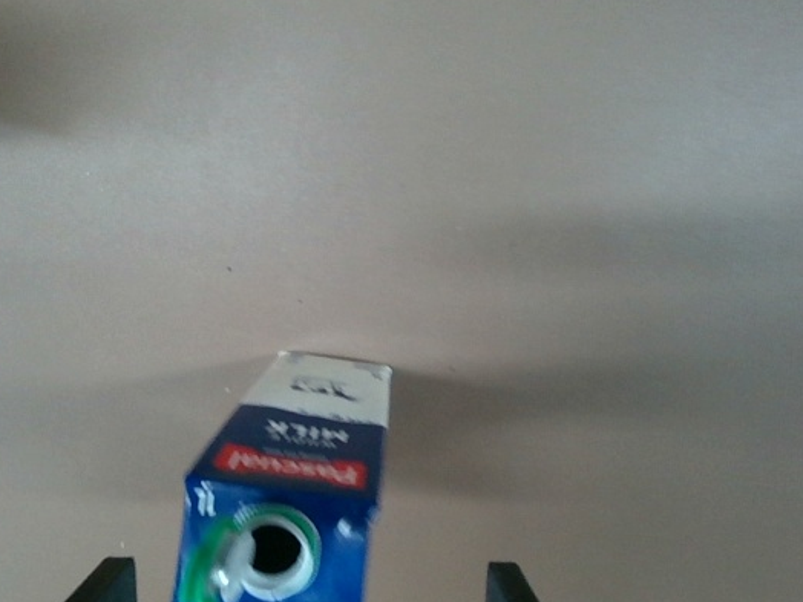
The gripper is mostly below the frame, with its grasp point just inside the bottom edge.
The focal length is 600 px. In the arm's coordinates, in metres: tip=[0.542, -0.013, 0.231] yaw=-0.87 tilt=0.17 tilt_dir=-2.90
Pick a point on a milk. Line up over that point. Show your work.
Milk: pixel (282, 523)
Going straight down, the gripper lands at: (328, 521)
Offset right in the picture ≈ -0.016 m
Offset up in the picture ≈ -0.001 m
Picture right, in the arm's axes = (cos(yaw), sin(yaw)) = (cos(-0.87), sin(-0.87)) = (0.645, -0.764)
Picture up, in the arm's axes = (-sin(yaw), cos(yaw)) = (0.764, 0.645)
Move = offset right × picture right + offset up × picture up = -0.016 × (0.645, -0.764) + (-0.001) × (0.764, 0.645) = (-0.011, 0.012) m
New position = tip + move = (0.542, -0.013) + (-0.011, 0.012) = (0.531, -0.001) m
Length of the move = √((-0.011)² + 0.012²) = 0.016 m
Lined up to begin with (within 0.02 m)? 0.016 < 0.02, so yes
